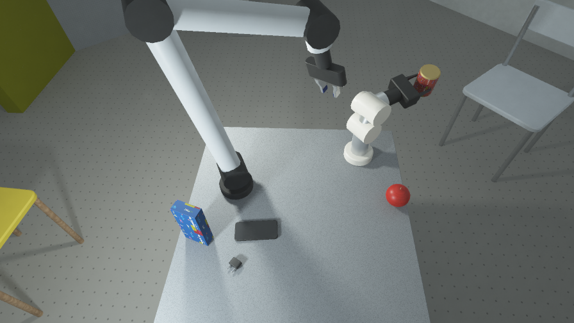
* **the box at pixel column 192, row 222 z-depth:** 986 millimetres
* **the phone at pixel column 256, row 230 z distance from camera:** 1120 millimetres
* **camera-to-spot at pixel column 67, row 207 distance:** 1972 millimetres
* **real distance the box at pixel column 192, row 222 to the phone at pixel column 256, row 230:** 230 millimetres
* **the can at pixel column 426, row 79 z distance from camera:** 1202 millimetres
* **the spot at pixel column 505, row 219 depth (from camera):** 1848 millimetres
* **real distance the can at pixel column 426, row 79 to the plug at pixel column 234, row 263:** 933 millimetres
